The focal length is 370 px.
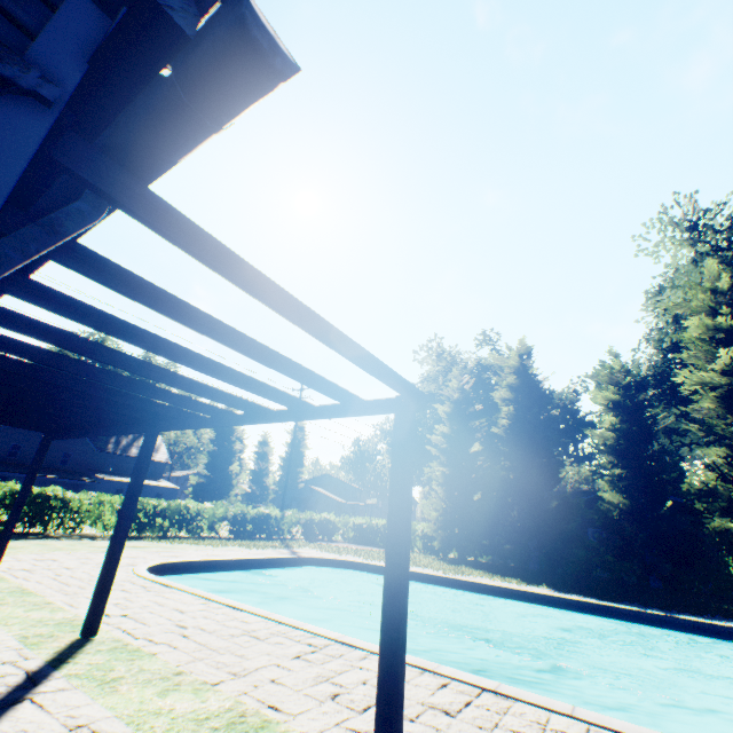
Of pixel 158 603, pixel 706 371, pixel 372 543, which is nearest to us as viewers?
pixel 158 603

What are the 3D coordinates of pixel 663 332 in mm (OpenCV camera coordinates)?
(20856, -2371, 25719)

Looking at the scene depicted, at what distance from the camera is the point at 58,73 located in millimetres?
1216

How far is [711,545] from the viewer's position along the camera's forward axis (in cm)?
1634

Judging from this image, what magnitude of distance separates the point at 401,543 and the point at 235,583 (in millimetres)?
13380

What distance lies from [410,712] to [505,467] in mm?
19942

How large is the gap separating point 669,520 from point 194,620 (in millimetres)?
19970

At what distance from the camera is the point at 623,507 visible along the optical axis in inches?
725

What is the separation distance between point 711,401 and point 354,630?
65.6 ft

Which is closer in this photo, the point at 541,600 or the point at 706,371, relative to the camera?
the point at 541,600

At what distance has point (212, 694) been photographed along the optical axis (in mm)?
3871

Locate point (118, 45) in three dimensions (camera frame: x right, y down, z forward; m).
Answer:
(-0.83, -1.08, 1.23)

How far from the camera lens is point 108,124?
1508 millimetres

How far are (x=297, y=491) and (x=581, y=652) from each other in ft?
205

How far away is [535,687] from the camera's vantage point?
11.4 m

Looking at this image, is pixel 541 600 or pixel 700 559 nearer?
pixel 541 600

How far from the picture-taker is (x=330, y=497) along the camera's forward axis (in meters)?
67.3

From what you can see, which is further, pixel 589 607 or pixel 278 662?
pixel 589 607

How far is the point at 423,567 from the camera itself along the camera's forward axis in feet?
54.3

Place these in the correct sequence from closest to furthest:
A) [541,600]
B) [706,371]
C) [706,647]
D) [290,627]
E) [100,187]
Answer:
[100,187] < [290,627] < [706,647] < [541,600] < [706,371]

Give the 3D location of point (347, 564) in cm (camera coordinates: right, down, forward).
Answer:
(-87, 910, 1688)

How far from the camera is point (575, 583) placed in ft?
53.0

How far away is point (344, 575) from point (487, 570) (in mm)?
7046
